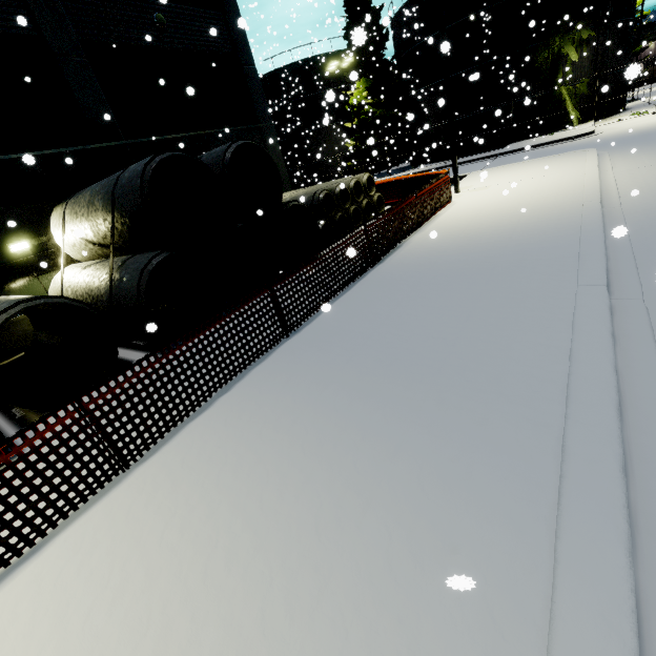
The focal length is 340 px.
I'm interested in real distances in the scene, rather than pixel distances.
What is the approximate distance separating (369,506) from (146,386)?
291cm

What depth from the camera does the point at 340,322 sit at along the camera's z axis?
5.92 meters

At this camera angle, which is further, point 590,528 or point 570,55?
point 570,55

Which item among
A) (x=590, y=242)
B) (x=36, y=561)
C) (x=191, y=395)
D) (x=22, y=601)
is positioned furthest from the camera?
(x=590, y=242)

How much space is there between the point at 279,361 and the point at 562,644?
165 inches

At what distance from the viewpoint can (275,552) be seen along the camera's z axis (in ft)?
8.47

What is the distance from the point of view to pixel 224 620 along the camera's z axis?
2261mm

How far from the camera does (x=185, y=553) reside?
2786mm

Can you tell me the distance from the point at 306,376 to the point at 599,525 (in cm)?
328

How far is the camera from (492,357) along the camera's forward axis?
3.95m

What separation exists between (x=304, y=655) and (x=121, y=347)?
821 centimetres

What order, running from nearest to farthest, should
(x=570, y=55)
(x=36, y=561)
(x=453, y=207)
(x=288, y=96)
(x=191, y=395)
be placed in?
(x=36, y=561)
(x=191, y=395)
(x=453, y=207)
(x=570, y=55)
(x=288, y=96)

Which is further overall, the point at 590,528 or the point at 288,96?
the point at 288,96

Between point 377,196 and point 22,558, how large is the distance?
1495cm

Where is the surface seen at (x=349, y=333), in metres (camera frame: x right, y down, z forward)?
(0.35, 0.09, 5.44)

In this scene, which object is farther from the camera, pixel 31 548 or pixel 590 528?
pixel 31 548

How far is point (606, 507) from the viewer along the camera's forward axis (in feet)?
7.26

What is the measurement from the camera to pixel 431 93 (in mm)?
28610

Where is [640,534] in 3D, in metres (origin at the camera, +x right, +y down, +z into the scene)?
(2.07, 1.37, 2.22)

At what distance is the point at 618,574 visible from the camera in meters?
1.91

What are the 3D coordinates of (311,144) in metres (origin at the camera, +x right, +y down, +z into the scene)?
(-1.78, -20.27, 37.17)

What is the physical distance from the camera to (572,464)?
2.53 m

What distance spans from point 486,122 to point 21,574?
3399 centimetres
